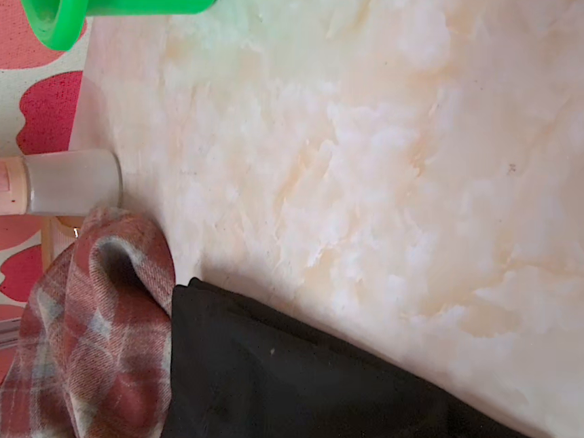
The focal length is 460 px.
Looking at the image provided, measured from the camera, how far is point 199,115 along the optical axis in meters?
0.360

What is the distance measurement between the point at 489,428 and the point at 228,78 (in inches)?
10.07

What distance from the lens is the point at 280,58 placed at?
276mm

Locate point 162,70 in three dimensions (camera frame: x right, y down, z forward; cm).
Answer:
(-10.4, -11.5, 40.4)

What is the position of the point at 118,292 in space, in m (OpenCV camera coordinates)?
(-0.141, 0.058, 0.410)

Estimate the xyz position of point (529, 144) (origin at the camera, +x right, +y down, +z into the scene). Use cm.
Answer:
(9.0, -2.6, 16.0)

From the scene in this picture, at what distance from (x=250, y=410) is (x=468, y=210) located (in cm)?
19.7

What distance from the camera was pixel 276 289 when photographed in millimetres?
296

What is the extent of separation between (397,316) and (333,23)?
0.144 m

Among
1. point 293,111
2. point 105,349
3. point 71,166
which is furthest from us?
point 71,166

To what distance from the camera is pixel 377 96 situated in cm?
21.8

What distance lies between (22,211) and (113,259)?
0.400 feet

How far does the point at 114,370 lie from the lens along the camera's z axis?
0.421 meters

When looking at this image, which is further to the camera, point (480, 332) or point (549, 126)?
point (480, 332)

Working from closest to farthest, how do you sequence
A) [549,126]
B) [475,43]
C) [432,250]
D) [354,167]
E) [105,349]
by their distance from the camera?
[549,126] < [475,43] < [432,250] < [354,167] < [105,349]

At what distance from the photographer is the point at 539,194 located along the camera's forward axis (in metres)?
0.158

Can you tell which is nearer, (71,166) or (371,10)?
(371,10)

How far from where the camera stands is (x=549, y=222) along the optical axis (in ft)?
0.511

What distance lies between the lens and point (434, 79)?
192 millimetres

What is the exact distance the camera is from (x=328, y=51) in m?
0.243

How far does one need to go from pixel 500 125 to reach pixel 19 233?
811mm

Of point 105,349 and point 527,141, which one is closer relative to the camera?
point 527,141

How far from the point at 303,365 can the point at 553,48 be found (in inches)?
7.37
